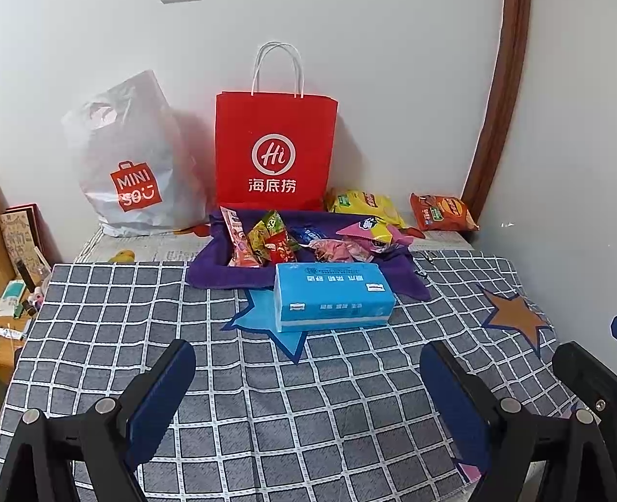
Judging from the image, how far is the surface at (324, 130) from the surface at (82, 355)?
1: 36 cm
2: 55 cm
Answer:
2
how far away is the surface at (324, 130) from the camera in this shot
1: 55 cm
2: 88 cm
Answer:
1
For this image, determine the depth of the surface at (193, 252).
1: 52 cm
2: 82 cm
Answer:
1
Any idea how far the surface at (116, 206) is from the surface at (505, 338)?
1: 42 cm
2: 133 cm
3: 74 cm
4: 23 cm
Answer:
3
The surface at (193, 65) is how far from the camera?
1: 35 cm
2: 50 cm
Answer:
2
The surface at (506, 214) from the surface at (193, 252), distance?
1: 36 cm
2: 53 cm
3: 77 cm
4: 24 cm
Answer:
3
